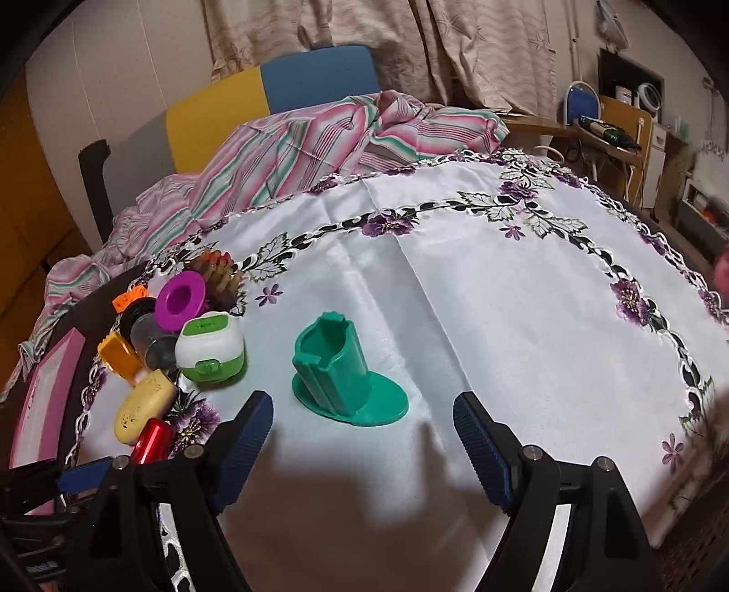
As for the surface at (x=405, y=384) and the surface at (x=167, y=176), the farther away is the surface at (x=167, y=176).
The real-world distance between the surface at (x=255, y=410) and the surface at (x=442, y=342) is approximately 0.128 meters.
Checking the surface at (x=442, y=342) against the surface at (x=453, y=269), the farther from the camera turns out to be the surface at (x=453, y=269).
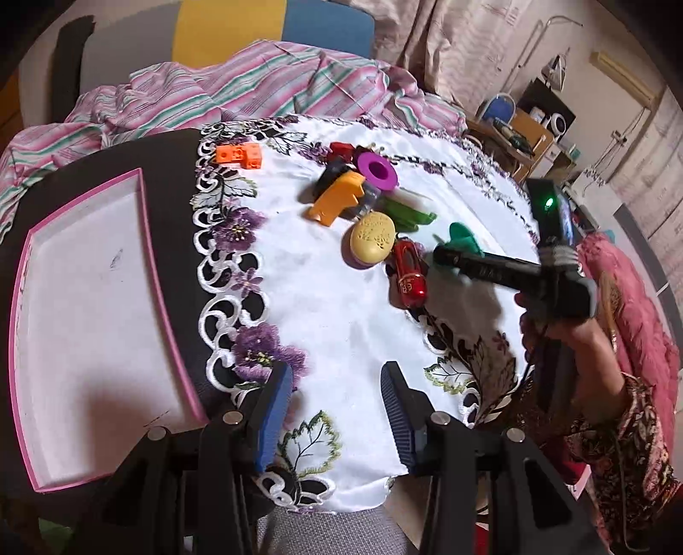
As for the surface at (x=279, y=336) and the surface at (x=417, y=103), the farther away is the surface at (x=417, y=103).
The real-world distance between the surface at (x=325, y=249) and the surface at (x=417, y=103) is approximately 0.608 meters.
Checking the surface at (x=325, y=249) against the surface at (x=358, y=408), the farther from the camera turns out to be the surface at (x=325, y=249).
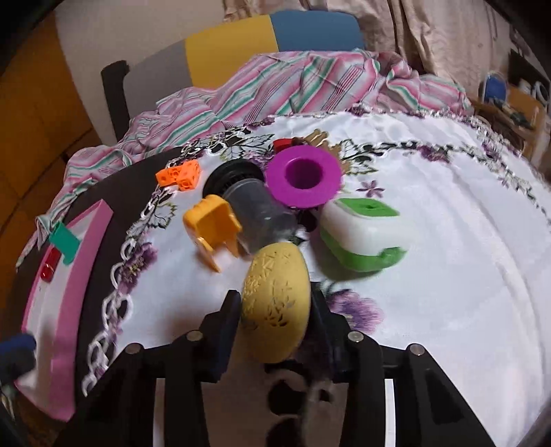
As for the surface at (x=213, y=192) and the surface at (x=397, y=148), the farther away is the surface at (x=397, y=148).
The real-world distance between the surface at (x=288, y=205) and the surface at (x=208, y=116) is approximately 0.526 meters.
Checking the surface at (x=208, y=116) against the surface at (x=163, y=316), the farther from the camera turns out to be the surface at (x=208, y=116).
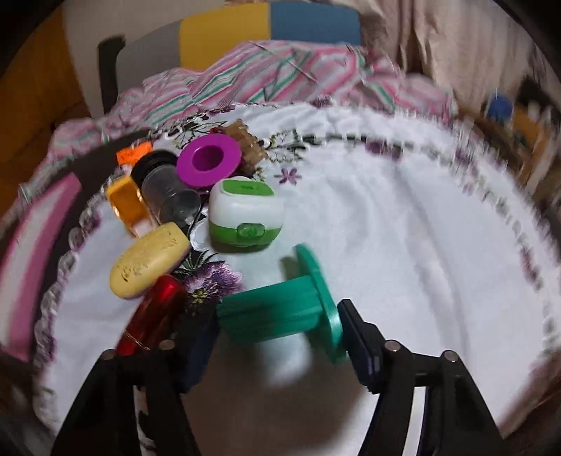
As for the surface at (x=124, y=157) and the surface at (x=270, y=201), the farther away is the surface at (x=124, y=157).
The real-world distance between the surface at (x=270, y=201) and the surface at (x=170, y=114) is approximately 0.562 meters.
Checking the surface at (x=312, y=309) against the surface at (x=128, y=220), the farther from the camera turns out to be the surface at (x=128, y=220).
